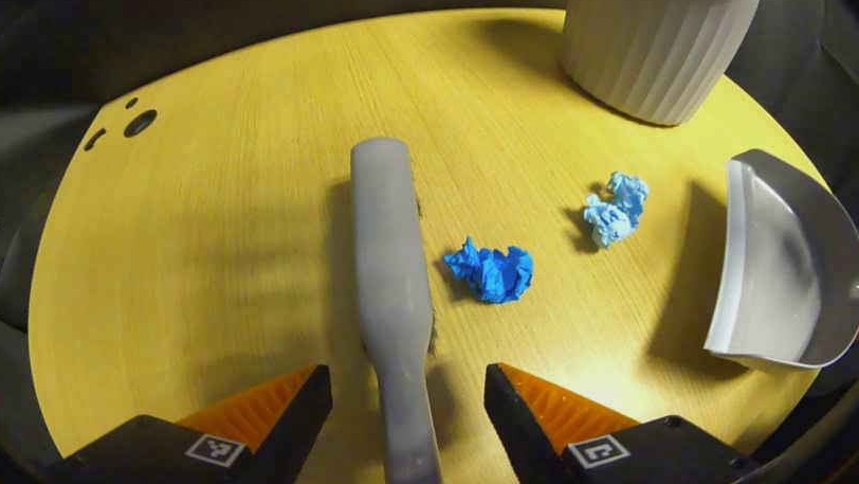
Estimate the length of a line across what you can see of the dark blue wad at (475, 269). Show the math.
Real size ~ 5.0 cm
Edge pixels: (444, 263), (530, 280)
Size in the image = sqrt((530 - 444)**2 + (280 - 263)**2) = 88 px
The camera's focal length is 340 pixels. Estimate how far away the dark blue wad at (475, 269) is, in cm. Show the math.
Depth = focal length * real size / size in the image = 340 * 5.0 / 88 = 19.3 cm
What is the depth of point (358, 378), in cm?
16.8
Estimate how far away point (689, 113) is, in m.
0.259
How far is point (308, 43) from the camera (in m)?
0.387
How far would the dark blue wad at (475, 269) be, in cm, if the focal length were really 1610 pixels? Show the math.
Depth = focal length * real size / size in the image = 1610 * 5.0 / 88 = 91.5 cm
